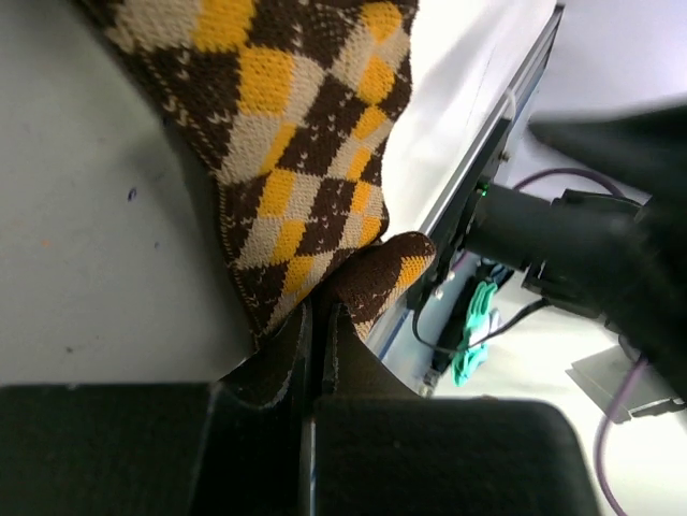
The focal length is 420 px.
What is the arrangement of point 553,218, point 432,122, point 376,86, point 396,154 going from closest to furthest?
point 376,86 < point 396,154 < point 432,122 < point 553,218

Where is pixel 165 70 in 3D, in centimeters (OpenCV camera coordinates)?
(-2.7, -2.9, 6.4)

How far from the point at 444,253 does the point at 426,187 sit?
0.365 ft

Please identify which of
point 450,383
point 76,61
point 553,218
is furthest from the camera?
point 450,383

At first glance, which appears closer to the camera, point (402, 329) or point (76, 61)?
point (76, 61)

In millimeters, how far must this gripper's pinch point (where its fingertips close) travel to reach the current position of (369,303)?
17

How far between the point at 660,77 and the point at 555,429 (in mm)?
594

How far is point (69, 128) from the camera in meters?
0.06

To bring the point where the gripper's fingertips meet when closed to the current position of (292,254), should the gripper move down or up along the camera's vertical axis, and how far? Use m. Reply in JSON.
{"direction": "up", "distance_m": 0.020}

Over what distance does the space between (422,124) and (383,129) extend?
0.08 m

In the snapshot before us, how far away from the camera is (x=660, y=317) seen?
0.15 m

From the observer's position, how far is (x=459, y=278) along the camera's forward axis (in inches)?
23.90

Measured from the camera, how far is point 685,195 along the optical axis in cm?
12.0

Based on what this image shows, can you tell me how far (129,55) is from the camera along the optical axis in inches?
2.38

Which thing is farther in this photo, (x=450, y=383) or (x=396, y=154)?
(x=450, y=383)

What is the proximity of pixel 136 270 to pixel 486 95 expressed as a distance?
0.29m

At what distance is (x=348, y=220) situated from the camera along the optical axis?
142 millimetres

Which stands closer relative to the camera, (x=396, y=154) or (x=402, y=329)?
(x=396, y=154)

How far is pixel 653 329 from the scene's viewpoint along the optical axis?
147 millimetres

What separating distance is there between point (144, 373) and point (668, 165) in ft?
0.53

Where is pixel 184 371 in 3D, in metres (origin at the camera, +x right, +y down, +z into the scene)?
(-0.042, 0.029, 0.111)

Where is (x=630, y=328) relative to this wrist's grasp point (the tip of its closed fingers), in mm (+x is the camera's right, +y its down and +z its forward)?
(110, 7, 1)

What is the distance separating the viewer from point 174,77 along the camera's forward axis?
0.216ft

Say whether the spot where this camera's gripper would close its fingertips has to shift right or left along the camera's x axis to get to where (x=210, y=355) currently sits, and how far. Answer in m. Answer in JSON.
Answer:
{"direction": "left", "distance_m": 0.031}

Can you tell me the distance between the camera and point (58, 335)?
0.07 metres

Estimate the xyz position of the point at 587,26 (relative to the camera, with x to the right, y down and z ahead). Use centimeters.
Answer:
(27.7, -26.4, 46.8)

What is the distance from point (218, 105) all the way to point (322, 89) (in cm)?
3.1
